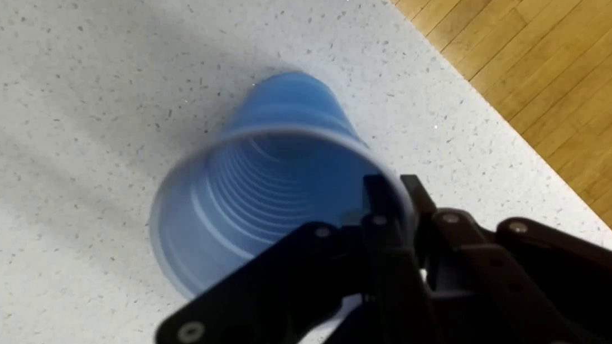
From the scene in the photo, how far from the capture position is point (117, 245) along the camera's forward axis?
0.928 feet

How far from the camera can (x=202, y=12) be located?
0.742ft

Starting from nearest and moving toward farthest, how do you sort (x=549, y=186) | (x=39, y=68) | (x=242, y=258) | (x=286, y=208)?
1. (x=242, y=258)
2. (x=286, y=208)
3. (x=39, y=68)
4. (x=549, y=186)

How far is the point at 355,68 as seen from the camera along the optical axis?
0.784 feet

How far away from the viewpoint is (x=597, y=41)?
1.068 metres

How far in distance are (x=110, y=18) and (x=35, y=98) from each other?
0.068 metres

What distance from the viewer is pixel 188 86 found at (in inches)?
9.52

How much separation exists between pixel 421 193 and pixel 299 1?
0.138 meters

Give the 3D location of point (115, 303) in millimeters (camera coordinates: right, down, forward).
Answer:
(-137, 94, 301)

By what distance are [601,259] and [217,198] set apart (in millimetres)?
143

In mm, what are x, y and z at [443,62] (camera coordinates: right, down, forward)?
(82, -65, 238)

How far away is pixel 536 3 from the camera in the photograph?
1030 mm

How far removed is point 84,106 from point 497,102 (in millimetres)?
1125

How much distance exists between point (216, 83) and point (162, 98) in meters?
0.034

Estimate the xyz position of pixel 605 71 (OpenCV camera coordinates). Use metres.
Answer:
(0.832, -0.280, 1.100)

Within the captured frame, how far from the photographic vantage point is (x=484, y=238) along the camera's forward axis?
0.375 ft

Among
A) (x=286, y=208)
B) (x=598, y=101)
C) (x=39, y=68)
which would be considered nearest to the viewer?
(x=286, y=208)

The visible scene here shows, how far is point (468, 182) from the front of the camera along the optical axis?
0.882ft

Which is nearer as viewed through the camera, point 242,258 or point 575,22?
point 242,258

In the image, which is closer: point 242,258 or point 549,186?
point 242,258

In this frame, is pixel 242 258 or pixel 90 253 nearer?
pixel 242 258

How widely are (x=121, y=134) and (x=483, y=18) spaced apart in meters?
1.050

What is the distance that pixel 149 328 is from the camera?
31.1 cm
